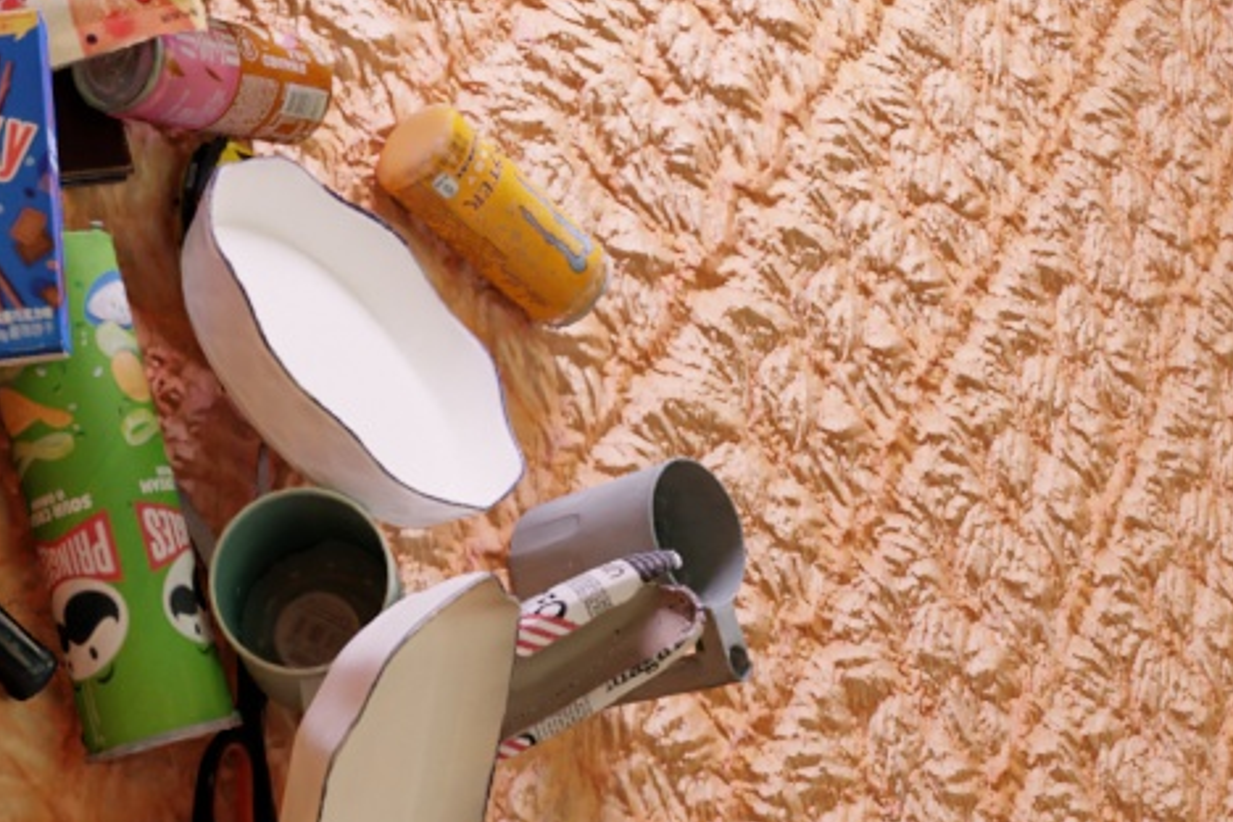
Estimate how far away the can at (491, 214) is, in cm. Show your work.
Opposite edges: (396, 126), (595, 303)
Actual span ≈ 15.0 cm
Span in pixels = √((595 - 396)² + (303 - 126)²) = 266 px
Focal length ≈ 2420 px
Distance = focal length · actual span / span in pixels = 2420 · 15.0 / 266 = 136.5 cm
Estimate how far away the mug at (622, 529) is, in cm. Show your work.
Opposite edges: (508, 570), (745, 570)
Actual span ≈ 12.9 cm
Span in pixels = 745 - 508 = 237 px
Distance = focal length · actual span / span in pixels = 2420 · 12.9 / 237 = 131.7 cm
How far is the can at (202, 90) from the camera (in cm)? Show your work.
Opposite edges: (74, 65), (331, 91)
Actual span ≈ 12.9 cm
Span in pixels = √((331 - 74)² + (91 - 65)²) = 258 px
Distance = focal length · actual span / span in pixels = 2420 · 12.9 / 258 = 121.0 cm
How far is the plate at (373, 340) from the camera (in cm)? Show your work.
Opposite edges: (193, 164), (465, 516)
Actual span ≈ 21.0 cm
Span in pixels = √((465 - 193)² + (516 - 164)²) = 445 px
Distance = focal length · actual span / span in pixels = 2420 · 21.0 / 445 = 114.2 cm
